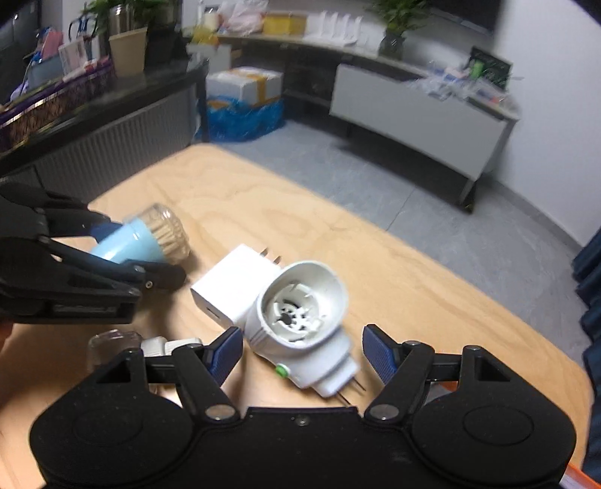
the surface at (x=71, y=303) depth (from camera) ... 89 mm
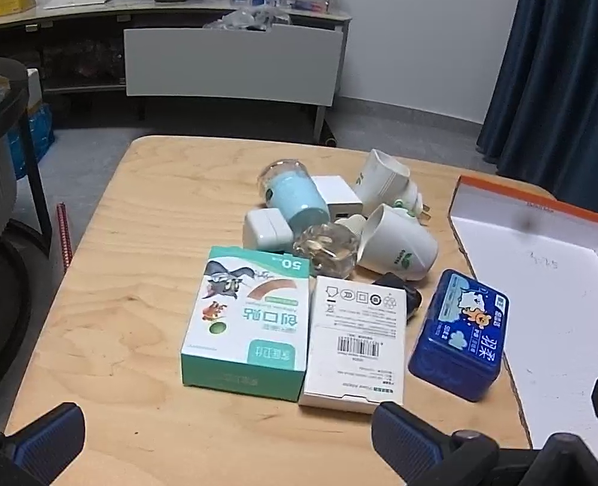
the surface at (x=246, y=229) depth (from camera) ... 329 mm
